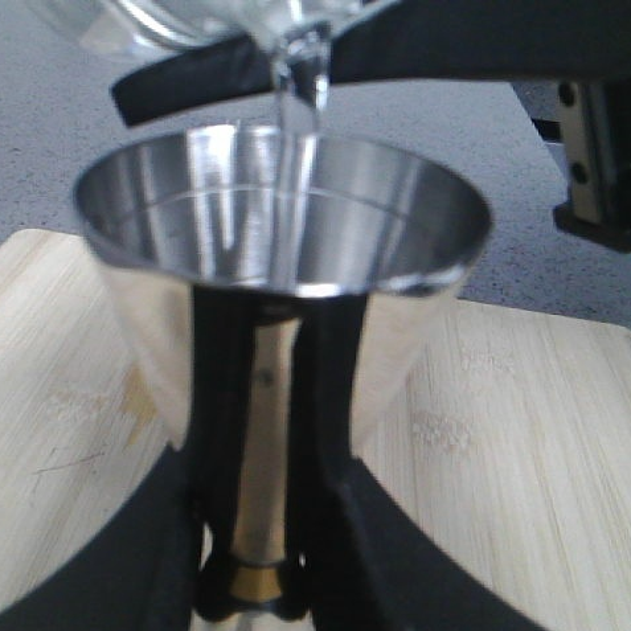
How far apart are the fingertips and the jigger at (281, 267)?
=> 4.6 centimeters
